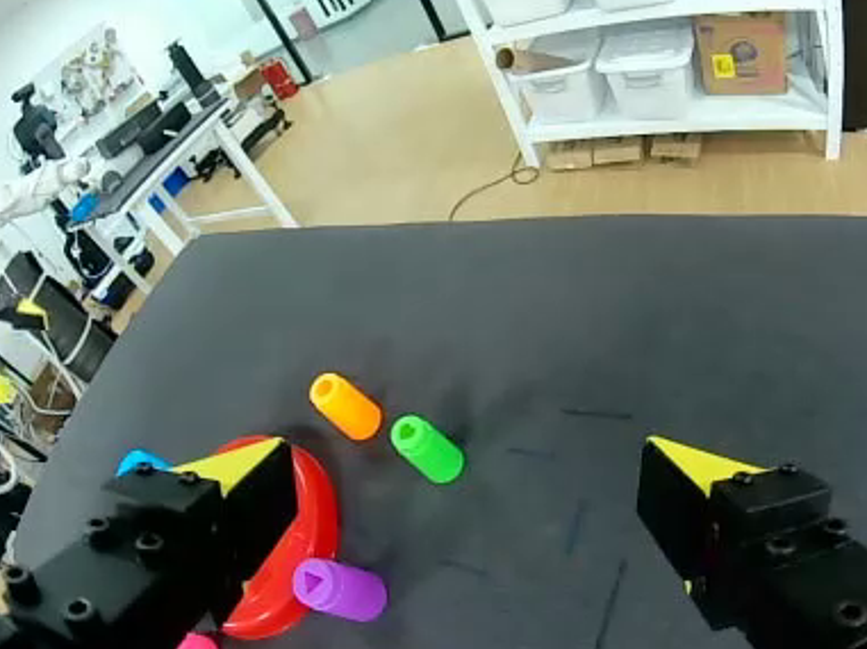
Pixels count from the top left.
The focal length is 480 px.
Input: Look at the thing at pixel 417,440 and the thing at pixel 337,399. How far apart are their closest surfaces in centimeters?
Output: 6.0 centimetres
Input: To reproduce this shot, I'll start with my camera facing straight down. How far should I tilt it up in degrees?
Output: 47 degrees
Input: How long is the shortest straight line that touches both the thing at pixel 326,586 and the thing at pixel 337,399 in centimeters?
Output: 10.6 centimetres
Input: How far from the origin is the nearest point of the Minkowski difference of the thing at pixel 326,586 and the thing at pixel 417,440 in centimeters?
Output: 7.3 centimetres
